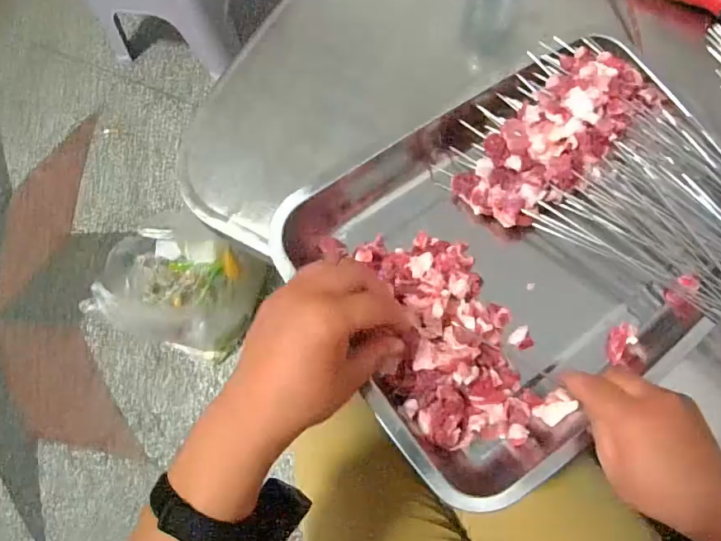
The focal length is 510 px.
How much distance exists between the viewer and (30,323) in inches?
38.56

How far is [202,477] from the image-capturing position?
0.25m

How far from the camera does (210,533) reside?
249 millimetres

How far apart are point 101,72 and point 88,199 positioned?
1.219ft

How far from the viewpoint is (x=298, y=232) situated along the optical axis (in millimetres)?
416

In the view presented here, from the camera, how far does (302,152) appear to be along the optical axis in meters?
0.45

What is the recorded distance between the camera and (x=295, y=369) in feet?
0.85

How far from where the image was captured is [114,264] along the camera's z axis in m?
0.84

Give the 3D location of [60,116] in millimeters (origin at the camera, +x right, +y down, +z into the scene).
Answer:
(-829, -392, 1147)

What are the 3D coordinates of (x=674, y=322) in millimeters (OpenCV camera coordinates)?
(234, 41, 327)

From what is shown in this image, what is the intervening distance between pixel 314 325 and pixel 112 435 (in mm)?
887

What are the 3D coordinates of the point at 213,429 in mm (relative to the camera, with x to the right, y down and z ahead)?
(-83, 85, 259)

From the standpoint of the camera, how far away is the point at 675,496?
218 mm

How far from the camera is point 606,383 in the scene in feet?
0.85
